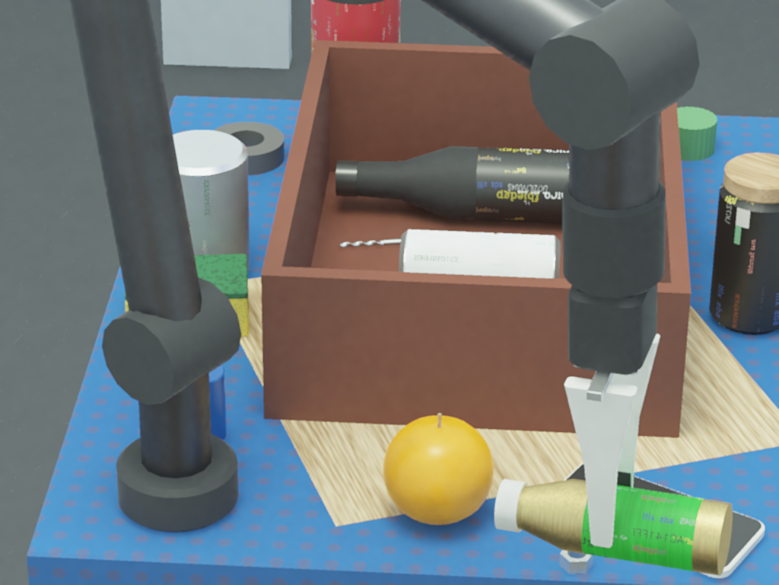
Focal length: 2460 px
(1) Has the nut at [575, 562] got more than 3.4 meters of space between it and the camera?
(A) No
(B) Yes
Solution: A
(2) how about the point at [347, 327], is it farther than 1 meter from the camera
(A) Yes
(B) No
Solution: A
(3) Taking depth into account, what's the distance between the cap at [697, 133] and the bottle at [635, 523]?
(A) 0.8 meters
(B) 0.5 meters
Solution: A
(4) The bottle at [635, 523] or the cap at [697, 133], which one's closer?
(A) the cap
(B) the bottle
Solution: B
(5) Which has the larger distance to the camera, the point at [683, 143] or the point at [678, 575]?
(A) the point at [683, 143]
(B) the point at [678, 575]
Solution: A
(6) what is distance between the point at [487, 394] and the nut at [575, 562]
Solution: 0.2 meters
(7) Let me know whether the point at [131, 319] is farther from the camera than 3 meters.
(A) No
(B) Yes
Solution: A
